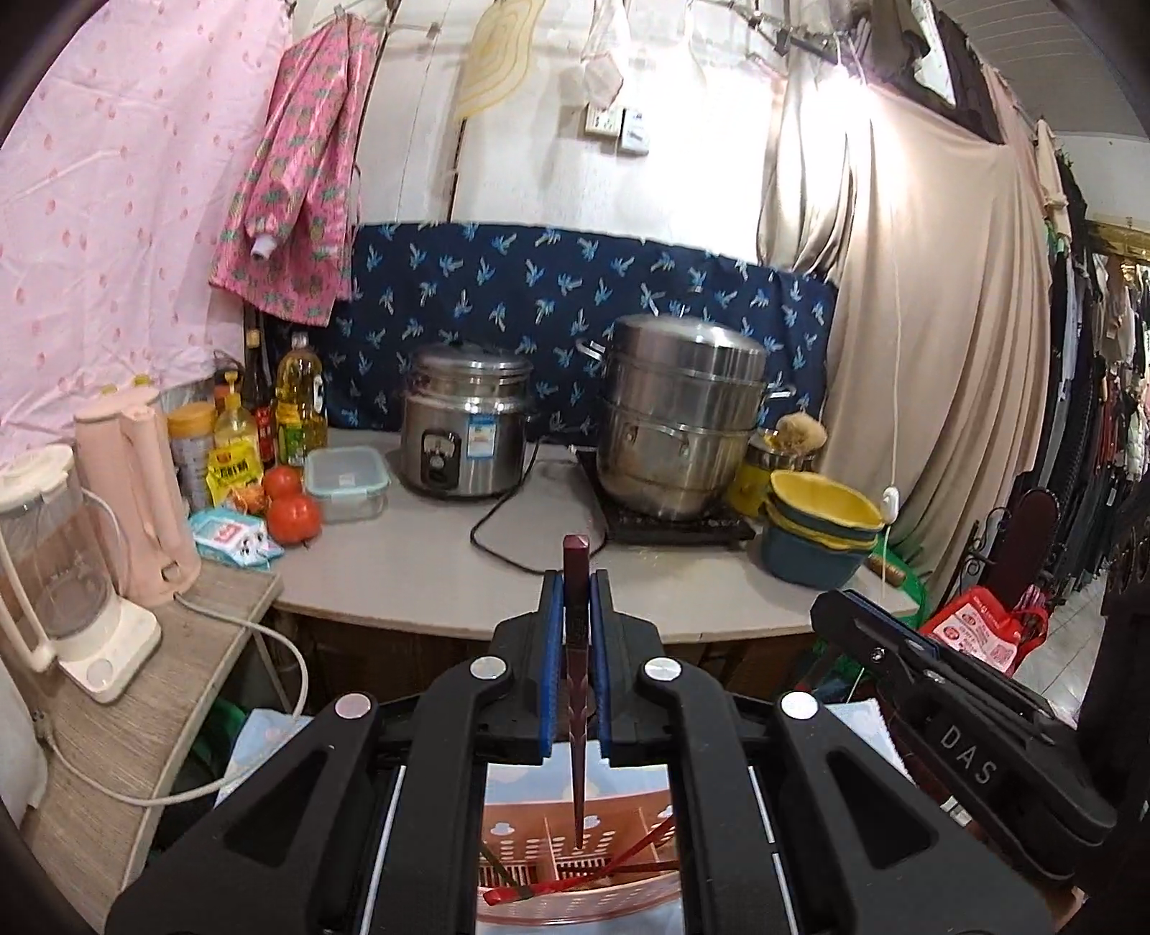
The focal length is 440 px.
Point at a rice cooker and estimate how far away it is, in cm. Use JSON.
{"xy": [463, 432], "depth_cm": 71.6}
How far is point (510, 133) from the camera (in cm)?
85.0
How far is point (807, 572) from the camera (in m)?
0.65
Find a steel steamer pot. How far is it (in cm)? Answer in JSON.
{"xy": [678, 416], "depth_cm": 66.0}
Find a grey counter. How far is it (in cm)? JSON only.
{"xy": [432, 568], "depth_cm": 59.2}
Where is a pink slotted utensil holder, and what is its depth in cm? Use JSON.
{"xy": [617, 813], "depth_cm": 22.5}
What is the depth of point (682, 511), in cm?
73.8
